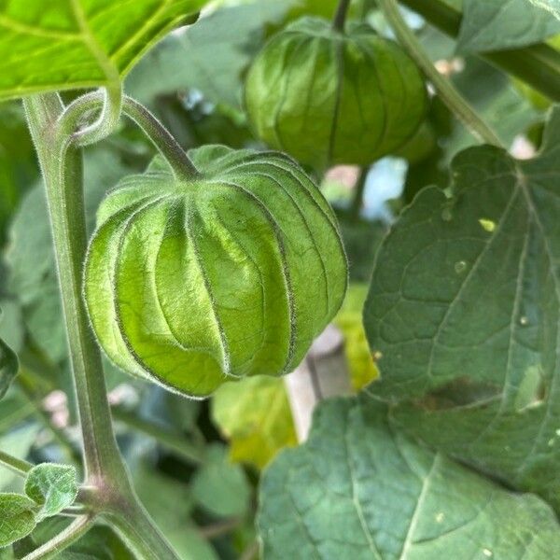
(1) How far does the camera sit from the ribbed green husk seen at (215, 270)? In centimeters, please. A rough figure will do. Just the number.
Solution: 21
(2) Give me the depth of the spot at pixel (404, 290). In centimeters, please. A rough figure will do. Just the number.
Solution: 24
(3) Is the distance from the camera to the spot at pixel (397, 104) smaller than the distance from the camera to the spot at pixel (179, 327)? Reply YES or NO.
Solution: NO.
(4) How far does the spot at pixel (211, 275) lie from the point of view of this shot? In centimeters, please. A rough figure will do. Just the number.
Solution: 21
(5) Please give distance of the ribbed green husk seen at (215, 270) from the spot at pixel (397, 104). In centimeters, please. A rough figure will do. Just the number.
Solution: 6
